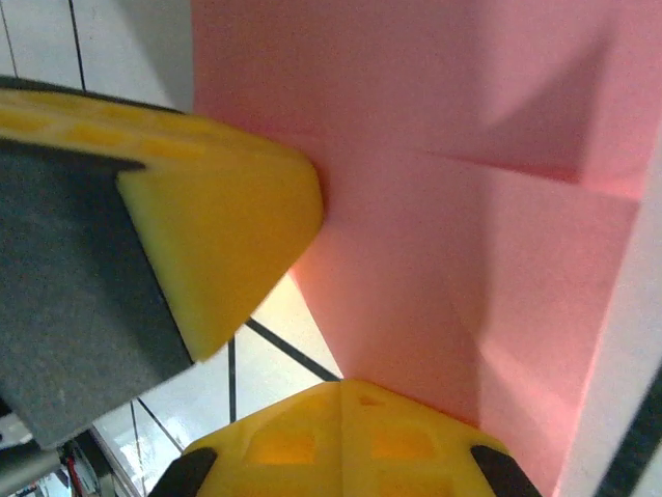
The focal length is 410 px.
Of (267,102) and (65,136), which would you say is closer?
(65,136)

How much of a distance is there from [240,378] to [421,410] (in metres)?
0.078

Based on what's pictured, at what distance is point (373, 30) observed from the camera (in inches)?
2.78

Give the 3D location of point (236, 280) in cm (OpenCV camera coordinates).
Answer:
(-1.6, 0.6, 7.0)

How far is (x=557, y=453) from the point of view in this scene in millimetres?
66

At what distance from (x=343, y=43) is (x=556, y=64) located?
0.123 feet

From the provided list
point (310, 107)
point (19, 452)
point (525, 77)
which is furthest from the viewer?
point (19, 452)

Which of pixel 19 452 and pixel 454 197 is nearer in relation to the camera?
pixel 454 197

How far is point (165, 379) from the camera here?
71 mm

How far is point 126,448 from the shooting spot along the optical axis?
0.268m

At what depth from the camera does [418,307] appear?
7.9cm

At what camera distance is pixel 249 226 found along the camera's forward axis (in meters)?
0.071

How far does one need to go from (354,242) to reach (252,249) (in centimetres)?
2.3

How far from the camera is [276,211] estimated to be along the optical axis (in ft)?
0.248

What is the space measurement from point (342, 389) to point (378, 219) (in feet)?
0.116

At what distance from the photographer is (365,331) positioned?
90mm

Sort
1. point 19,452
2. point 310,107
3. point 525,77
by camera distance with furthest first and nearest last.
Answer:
point 19,452 → point 310,107 → point 525,77

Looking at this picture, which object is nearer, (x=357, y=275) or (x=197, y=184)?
(x=197, y=184)

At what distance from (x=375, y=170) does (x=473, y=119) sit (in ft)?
0.068

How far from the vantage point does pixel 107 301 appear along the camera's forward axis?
6.1cm

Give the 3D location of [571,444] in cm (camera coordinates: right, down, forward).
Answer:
(3.8, 3.1, 6.4)

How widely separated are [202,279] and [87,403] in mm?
30

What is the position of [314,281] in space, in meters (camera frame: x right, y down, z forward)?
(-0.004, 0.008, 0.097)
